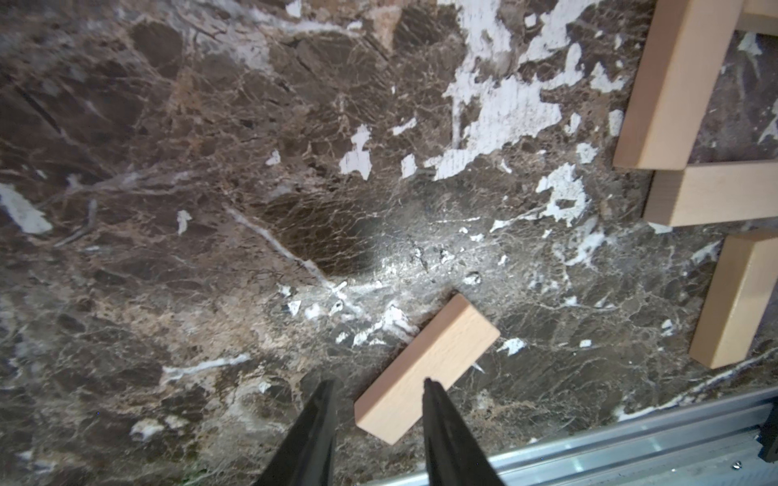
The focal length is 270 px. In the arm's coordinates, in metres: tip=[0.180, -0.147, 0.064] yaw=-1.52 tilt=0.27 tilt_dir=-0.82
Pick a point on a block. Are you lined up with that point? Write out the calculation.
Block: pixel (458, 335)
Going straight down, the gripper lands at: (360, 312)
Error right in the picture ≈ 0.050 m
Error up in the picture ≈ -0.010 m
Picture right, in the arm's axes = (cos(yaw), sin(yaw)) = (cos(-1.52), sin(-1.52)) = (0.051, -0.999)
Picture up, in the arm's axes = (-sin(yaw), cos(yaw)) = (0.999, 0.051)
Move = error right × picture right + error up × picture up = 0.050 × (0.051, -0.999) + (-0.010) × (0.999, 0.051) = (-0.007, -0.050) m
New position = tip + move = (0.180, -0.147) + (-0.007, -0.050) = (0.173, -0.197) m
Length of the move = √((-0.007)² + (-0.050)²) = 0.050 m
Lined up (within 0.02 m)? 0.050 ≥ 0.02, so no
